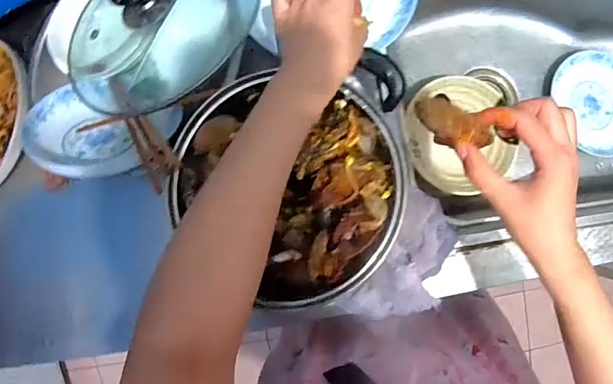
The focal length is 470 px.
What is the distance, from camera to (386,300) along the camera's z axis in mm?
524

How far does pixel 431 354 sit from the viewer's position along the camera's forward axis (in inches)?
17.07

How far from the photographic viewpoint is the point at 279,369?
53.5 cm

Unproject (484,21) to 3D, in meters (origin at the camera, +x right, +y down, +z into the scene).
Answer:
(0.289, -0.305, 0.727)

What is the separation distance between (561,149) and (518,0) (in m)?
0.526

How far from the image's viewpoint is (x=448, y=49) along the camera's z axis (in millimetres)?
750

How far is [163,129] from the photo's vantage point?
20.25 inches

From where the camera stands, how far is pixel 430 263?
523 mm

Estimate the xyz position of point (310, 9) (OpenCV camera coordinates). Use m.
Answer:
(-0.002, -0.152, 0.368)

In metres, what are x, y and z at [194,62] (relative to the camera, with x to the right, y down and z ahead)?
(-0.121, -0.137, 0.470)

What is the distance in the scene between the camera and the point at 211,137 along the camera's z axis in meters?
0.465

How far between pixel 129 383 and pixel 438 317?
1.286 feet

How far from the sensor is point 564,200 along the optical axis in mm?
291

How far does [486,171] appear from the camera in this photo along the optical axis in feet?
1.030

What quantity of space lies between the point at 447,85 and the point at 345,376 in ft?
1.529
